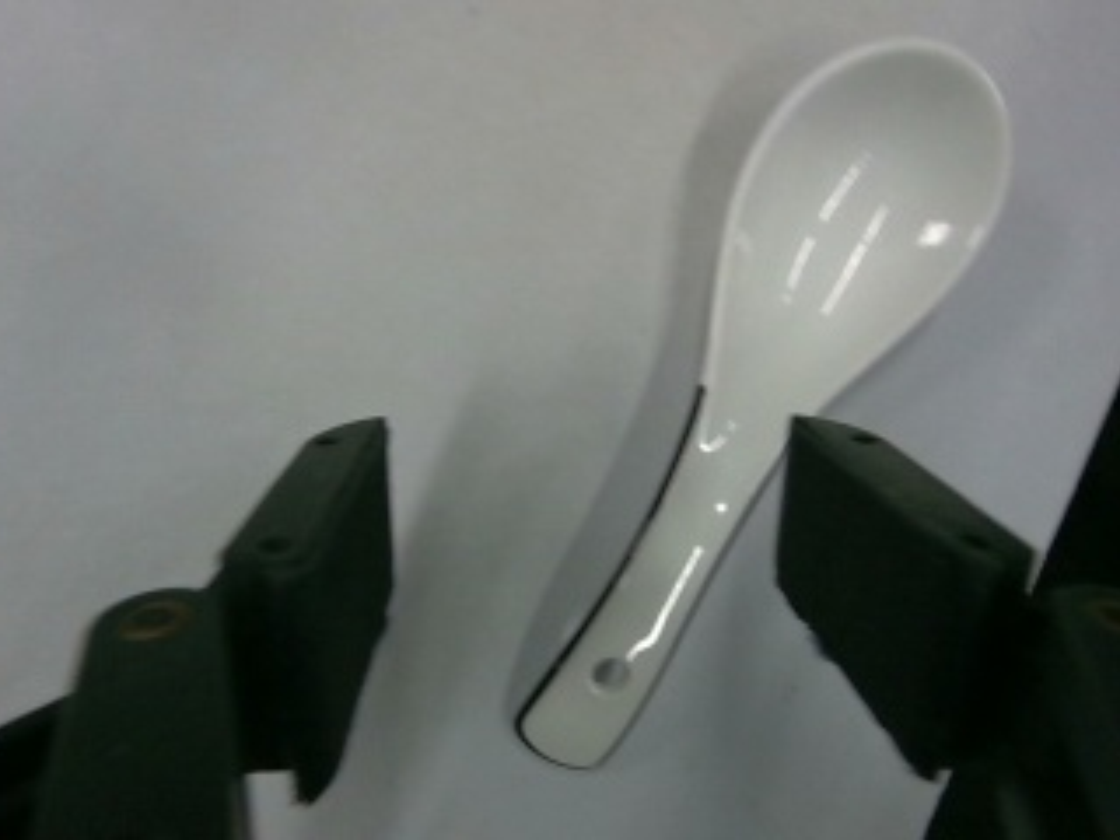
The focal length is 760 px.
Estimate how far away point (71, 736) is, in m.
0.05
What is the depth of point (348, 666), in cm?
7.6
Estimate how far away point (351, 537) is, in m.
0.08
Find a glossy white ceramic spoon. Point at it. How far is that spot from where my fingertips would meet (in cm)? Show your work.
Where the fingertips would meet: at (588, 471), depth ~ 11.4 cm
Glossy white ceramic spoon: at (873, 183), depth ~ 14.3 cm
Forward = object depth - fingertip depth = 14.3 - 11.4 = 2.9 cm
Right of the fingertips ~ 5.6 cm
Down from the fingertips ~ -5.2 cm
Distance = sqrt(forward**2 + right**2 + down**2) = sqrt(2.9**2 + 5.6**2 + (-5.2)**2) = 8.2 cm
